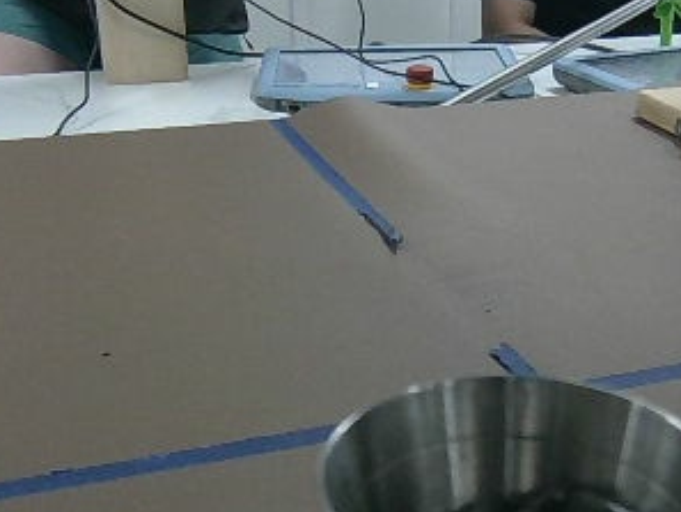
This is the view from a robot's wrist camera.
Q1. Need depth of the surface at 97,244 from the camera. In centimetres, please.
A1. About 52.1 centimetres.

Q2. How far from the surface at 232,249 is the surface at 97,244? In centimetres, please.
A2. About 6.5 centimetres.

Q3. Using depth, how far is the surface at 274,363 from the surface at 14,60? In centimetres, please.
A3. About 117.2 centimetres.

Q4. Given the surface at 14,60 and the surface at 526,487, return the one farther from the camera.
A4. The surface at 14,60.

